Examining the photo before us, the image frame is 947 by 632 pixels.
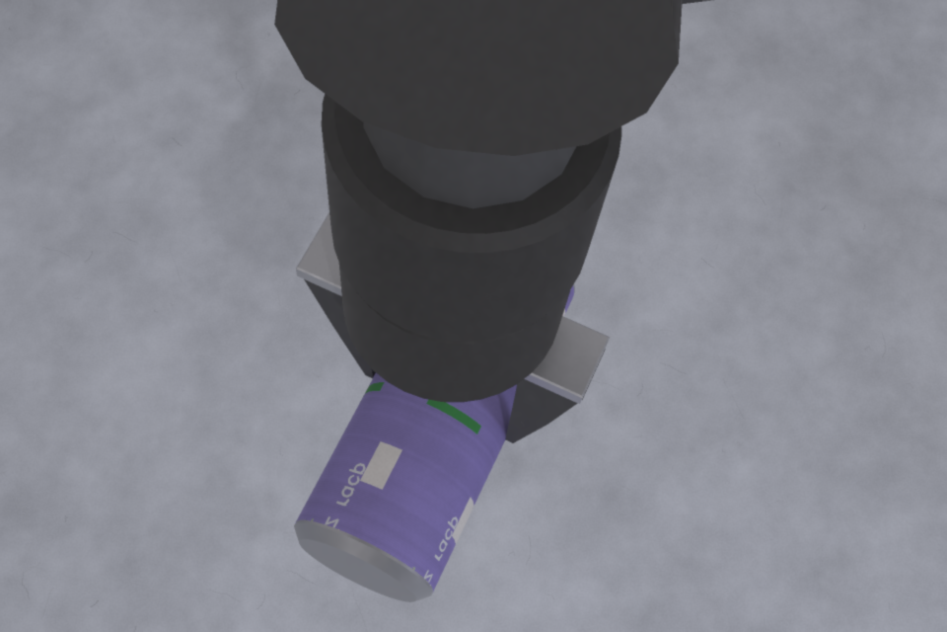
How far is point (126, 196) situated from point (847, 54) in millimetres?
522

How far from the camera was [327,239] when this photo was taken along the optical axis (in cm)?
36.9

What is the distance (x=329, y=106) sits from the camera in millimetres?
270

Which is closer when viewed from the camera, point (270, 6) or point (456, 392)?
point (456, 392)

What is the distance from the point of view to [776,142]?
85.5cm

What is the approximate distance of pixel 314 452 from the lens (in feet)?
2.499

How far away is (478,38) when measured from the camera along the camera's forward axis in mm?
191

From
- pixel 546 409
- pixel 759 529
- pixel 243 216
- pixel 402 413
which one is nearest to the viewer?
pixel 546 409

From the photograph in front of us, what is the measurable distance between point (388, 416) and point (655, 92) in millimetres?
239

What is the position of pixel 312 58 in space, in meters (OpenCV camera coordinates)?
(-0.026, -0.042, 0.201)

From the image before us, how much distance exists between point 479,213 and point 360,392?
52.8 centimetres

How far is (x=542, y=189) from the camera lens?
0.263 m

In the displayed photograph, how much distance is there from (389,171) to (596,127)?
67mm

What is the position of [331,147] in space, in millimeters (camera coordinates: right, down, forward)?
(-31, -37, 266)

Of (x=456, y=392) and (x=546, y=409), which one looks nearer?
(x=456, y=392)

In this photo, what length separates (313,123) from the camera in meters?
0.865

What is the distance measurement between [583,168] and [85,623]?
1.836 feet

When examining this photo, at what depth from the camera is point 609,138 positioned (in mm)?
270

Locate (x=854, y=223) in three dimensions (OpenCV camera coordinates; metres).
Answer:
(0.258, -0.062, 0.827)

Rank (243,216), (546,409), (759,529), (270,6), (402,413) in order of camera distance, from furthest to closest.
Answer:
(270,6), (243,216), (759,529), (402,413), (546,409)

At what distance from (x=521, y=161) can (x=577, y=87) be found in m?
0.048

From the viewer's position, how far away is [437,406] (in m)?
0.418

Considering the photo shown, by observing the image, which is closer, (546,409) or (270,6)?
(546,409)
